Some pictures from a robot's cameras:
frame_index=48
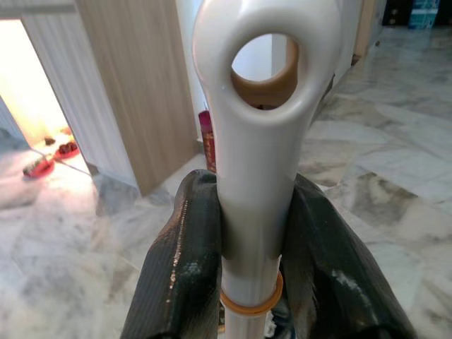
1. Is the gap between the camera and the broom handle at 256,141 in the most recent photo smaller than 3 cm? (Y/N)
N.
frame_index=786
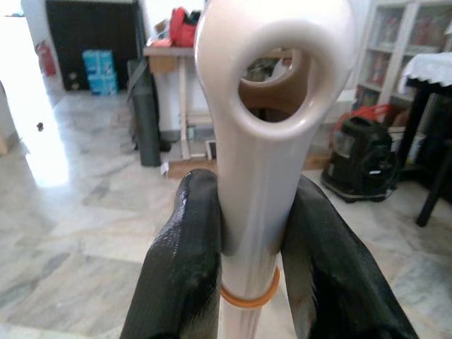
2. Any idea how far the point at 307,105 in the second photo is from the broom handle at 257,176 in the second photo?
1.9 cm.
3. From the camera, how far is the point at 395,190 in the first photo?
118.2 cm.
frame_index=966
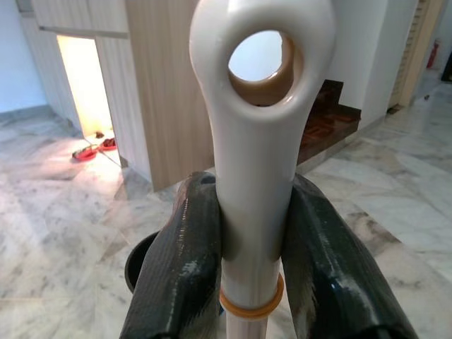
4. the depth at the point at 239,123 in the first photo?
6.1 cm.
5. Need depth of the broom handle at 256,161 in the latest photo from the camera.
6.5 cm.
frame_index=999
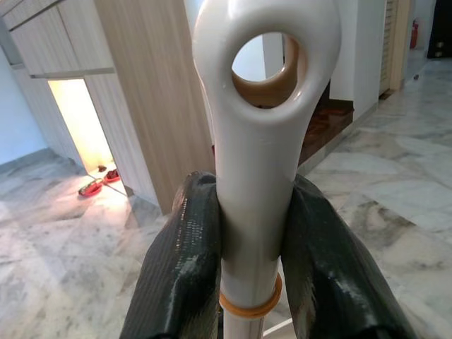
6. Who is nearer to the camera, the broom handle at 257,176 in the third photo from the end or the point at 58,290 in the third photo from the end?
The broom handle at 257,176 in the third photo from the end.
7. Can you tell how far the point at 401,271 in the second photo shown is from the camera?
111.2 cm.
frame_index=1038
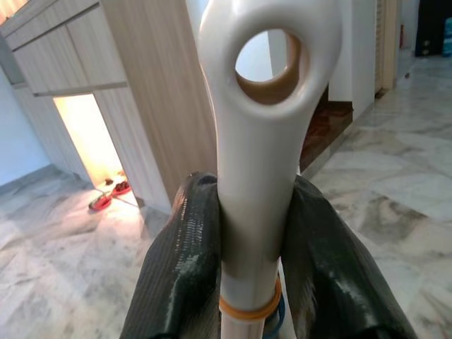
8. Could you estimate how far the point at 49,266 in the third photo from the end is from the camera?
106.6 cm.
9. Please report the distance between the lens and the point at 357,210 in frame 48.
110.6 cm.
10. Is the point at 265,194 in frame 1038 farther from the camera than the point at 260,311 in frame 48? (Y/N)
N.
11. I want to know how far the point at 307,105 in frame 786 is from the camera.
6.2 cm.
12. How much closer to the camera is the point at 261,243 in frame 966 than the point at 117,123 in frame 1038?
133.6 cm.
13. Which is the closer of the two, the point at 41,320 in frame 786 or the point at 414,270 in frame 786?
The point at 41,320 in frame 786.
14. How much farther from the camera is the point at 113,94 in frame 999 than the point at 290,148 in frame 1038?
120.1 cm.
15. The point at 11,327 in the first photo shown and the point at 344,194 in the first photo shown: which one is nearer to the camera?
The point at 11,327 in the first photo shown.
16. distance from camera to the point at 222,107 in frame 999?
6.3 cm.
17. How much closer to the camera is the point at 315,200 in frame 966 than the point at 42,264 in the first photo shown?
95.7 cm.
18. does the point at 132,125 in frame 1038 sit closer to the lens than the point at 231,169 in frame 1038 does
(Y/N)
N.
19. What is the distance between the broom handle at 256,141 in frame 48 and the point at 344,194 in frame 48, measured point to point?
122.2 cm.
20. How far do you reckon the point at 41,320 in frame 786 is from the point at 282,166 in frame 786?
112.3 cm.
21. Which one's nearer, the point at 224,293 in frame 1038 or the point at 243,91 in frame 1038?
The point at 243,91 in frame 1038.
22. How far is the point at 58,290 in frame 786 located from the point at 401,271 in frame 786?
125.6 cm.
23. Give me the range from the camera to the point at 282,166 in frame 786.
6.4 cm.
